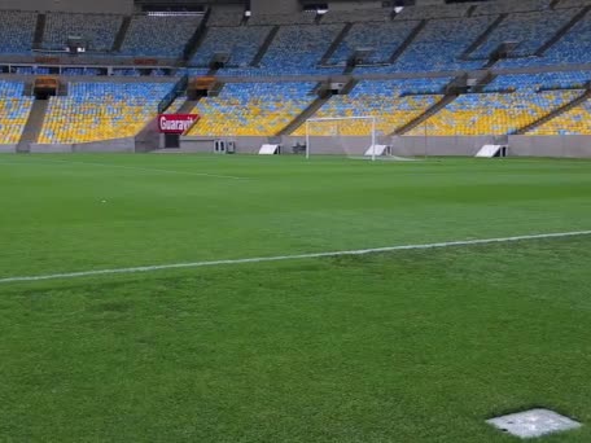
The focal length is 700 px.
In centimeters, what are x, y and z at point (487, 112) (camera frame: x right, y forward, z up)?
(1345, 4890, 765)

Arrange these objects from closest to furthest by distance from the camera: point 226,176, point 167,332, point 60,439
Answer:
point 60,439 < point 167,332 < point 226,176

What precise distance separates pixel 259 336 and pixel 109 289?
1.99 metres

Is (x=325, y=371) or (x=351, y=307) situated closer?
(x=325, y=371)

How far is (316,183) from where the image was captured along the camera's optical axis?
19699mm

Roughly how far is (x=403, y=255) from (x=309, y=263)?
3.73 feet

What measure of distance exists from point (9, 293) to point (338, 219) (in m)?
6.21

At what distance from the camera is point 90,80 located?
6458cm

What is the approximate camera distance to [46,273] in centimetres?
678

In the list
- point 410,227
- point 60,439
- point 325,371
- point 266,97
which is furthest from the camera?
point 266,97

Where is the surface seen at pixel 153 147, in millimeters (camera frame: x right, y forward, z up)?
(-11879, 58809, 6238)

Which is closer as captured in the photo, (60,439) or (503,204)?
(60,439)

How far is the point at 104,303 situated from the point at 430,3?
67.1 metres

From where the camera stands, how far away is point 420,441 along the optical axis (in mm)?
3055

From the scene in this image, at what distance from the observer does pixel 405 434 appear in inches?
123

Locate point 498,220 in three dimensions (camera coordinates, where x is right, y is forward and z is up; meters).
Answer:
(3.16, 10.91, 0.01)

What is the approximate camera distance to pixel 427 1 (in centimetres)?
6766

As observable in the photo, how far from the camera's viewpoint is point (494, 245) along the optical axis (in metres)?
8.38

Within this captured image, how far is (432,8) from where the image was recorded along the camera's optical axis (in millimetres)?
65220

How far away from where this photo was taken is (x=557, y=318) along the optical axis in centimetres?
506

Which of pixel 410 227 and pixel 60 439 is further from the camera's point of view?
pixel 410 227

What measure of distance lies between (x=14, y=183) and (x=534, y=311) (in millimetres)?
18053

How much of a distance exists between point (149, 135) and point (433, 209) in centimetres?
4915
